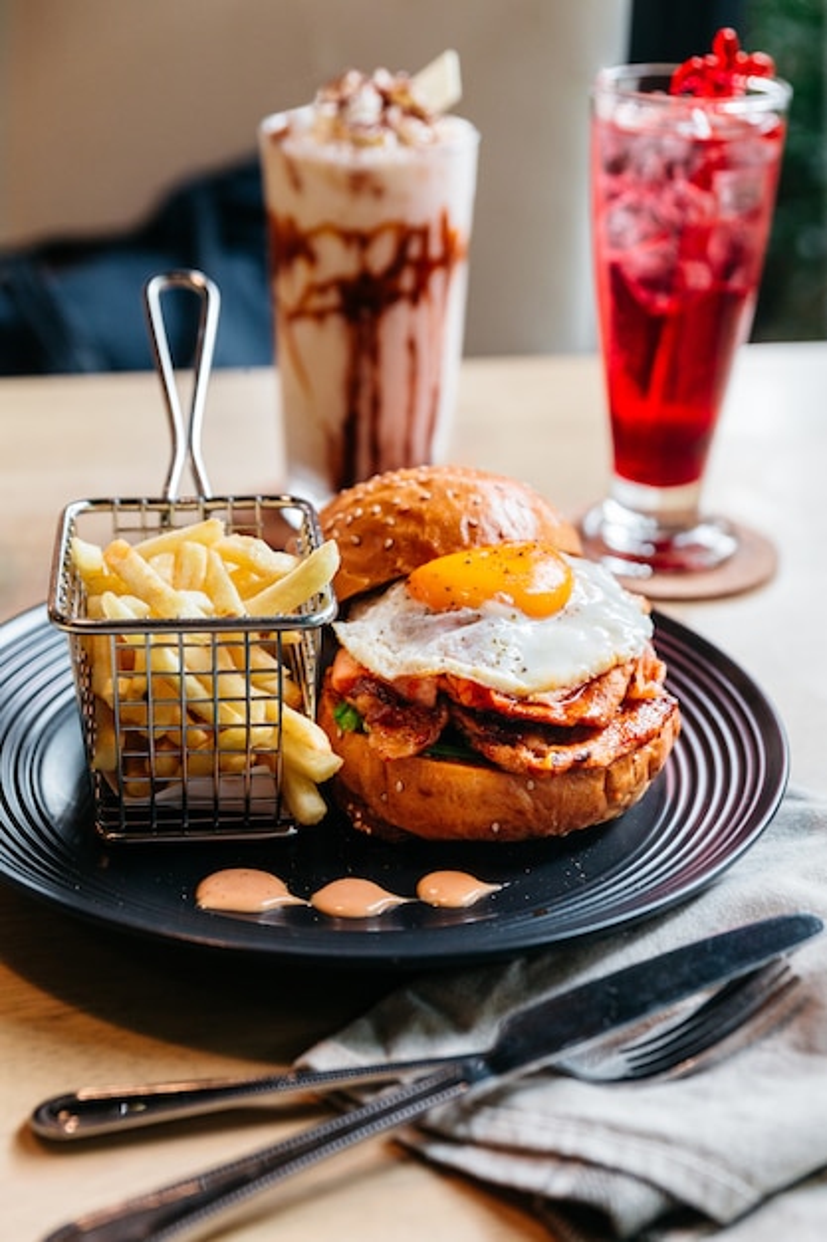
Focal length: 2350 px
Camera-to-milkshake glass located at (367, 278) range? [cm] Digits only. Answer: 96.6
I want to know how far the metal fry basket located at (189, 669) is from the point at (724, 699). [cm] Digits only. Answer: 19.2
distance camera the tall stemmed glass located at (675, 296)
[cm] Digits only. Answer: 94.1
